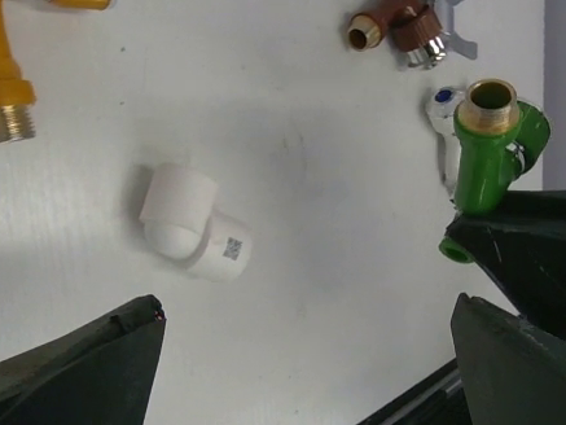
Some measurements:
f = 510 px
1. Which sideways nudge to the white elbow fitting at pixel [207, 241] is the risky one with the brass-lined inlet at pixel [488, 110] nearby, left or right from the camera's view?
Right
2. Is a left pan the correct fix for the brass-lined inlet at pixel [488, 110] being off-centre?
No
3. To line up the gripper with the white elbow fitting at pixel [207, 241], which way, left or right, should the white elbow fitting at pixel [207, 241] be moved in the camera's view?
Right
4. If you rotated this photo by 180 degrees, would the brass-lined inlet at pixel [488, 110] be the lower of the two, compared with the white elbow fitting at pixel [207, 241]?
Yes
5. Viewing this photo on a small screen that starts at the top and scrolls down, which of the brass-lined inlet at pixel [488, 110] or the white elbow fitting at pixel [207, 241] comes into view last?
The white elbow fitting
